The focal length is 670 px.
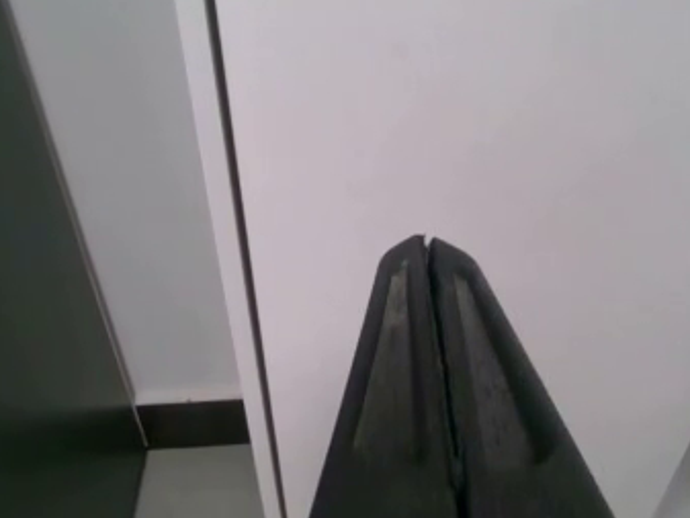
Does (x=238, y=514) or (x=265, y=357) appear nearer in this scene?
(x=265, y=357)

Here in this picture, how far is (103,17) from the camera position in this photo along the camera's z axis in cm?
52.1

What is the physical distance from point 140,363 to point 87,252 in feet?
0.50

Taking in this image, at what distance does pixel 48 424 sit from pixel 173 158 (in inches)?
9.66

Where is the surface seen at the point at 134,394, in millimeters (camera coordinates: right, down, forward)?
(-238, 153, 752)

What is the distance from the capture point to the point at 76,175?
1.957 ft

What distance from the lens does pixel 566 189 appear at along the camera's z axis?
29.9cm

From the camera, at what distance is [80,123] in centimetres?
56.9

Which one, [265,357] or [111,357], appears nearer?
[265,357]

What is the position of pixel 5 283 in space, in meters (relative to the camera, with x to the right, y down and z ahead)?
(-0.246, 0.018, 0.489)

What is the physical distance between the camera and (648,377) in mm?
375

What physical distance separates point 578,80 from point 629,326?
0.15 metres

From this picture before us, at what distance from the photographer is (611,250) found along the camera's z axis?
0.32 metres

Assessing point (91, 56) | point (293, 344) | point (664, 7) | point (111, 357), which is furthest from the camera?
point (111, 357)

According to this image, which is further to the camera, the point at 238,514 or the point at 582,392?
the point at 238,514

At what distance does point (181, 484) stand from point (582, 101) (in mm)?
645

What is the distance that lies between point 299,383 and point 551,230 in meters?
0.15

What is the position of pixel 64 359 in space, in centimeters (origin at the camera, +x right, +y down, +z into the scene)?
(-24.3, 8.8, 58.0)

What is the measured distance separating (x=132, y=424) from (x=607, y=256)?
23.25 inches

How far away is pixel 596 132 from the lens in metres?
0.28

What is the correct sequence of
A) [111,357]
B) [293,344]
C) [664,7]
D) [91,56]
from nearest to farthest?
[664,7] → [293,344] → [91,56] → [111,357]

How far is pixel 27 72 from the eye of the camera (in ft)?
1.76

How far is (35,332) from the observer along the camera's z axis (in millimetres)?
531
